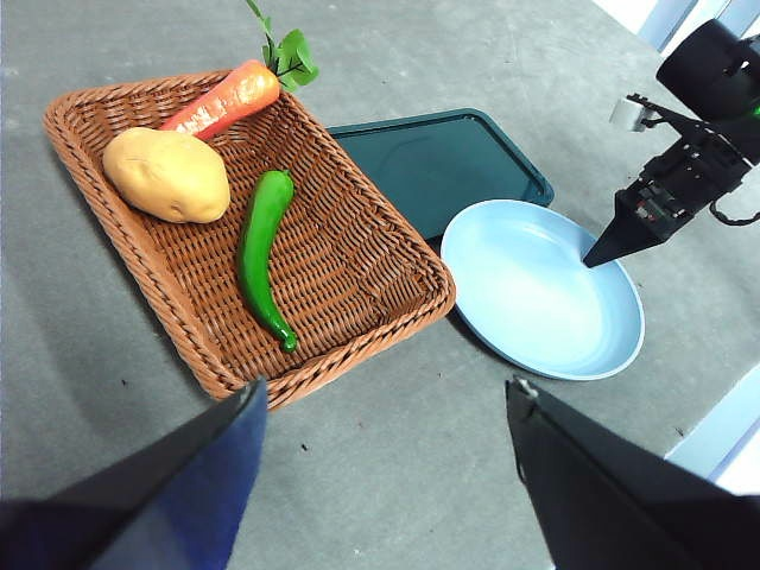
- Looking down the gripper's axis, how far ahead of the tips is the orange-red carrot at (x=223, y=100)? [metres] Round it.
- 0.35 m
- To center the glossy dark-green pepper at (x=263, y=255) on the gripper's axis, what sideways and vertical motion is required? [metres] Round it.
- 0.09 m left; 0.05 m down
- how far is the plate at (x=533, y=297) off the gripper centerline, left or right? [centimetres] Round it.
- 14 cm right
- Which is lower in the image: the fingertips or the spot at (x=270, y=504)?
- the spot at (x=270, y=504)
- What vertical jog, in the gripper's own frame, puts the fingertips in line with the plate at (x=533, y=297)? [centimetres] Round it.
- 12 cm down
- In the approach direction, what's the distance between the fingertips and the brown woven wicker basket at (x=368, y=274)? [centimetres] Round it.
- 30 cm
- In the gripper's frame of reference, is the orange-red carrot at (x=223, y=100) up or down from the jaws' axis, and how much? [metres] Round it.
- 0.06 m up
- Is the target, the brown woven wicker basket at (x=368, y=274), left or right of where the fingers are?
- left
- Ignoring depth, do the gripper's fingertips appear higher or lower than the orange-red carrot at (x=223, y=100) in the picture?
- lower
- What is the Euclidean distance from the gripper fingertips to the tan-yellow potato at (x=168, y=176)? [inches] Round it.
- 12 in
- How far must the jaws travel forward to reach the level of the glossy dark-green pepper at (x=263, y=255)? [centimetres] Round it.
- 27 cm
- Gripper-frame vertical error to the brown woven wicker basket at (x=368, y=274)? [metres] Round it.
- 0.07 m down
